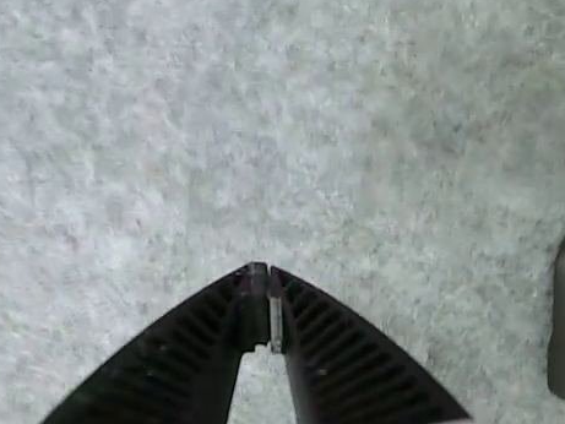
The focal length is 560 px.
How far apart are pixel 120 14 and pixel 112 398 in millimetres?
117

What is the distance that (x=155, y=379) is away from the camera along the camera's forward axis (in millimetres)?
94

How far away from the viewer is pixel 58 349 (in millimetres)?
203

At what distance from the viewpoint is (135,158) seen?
178mm

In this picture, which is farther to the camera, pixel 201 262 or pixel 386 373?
pixel 201 262

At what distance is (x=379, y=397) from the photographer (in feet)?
0.292

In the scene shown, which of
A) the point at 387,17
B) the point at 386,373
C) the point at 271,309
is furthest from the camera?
the point at 387,17

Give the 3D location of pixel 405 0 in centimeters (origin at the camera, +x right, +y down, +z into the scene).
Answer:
(3.6, -6.2, 16.0)

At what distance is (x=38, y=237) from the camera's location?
0.188 meters

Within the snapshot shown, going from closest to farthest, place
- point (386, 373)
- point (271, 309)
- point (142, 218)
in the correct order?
point (386, 373), point (271, 309), point (142, 218)

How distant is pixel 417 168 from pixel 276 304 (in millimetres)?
81

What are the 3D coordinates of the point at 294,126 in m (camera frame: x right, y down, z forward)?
(0.004, -0.027, 0.173)

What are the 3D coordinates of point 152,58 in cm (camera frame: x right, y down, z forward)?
(-3.9, -4.6, 16.7)

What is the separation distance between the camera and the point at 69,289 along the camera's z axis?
0.639 ft

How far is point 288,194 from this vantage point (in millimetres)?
181

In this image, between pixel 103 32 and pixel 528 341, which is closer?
pixel 103 32

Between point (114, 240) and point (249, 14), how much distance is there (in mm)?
86

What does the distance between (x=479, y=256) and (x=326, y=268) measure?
0.051 m

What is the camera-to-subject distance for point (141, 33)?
0.541 feet

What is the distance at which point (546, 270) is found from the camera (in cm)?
18.7

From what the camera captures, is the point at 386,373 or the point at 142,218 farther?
the point at 142,218

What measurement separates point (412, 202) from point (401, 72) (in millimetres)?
42

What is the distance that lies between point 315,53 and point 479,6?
4.9cm
